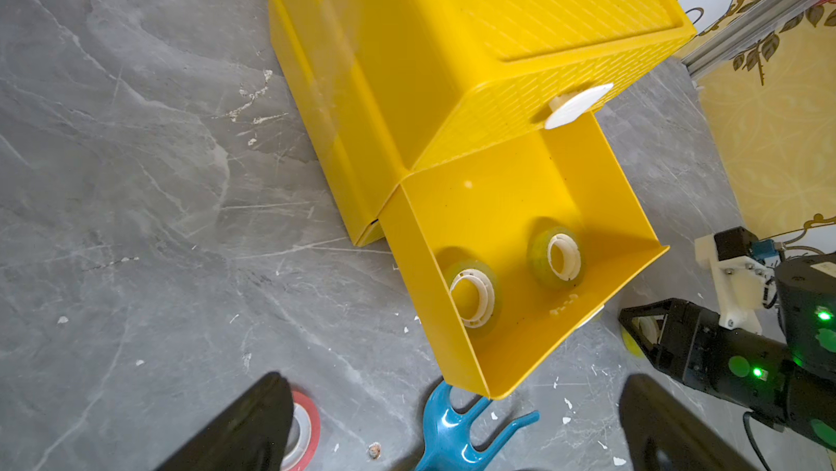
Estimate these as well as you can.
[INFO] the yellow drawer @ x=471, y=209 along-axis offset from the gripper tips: 181 mm
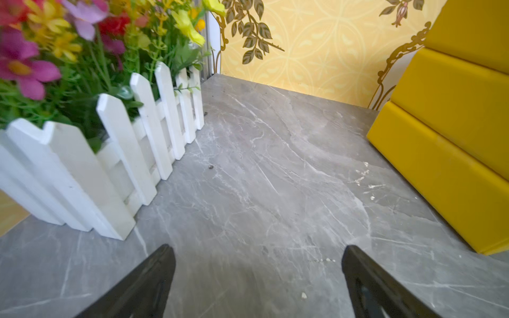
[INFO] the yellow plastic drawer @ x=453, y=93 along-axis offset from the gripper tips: 153 mm
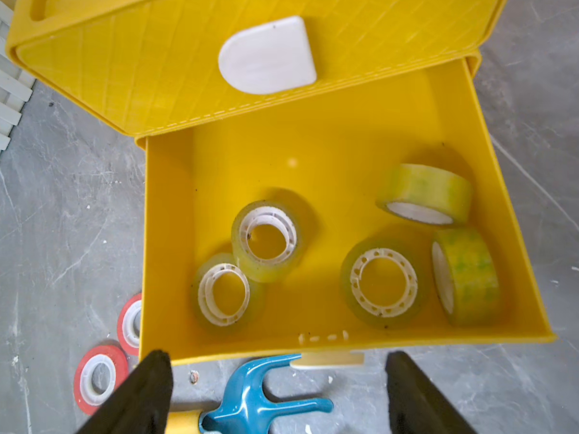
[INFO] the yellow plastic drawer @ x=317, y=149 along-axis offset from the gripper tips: 156 mm
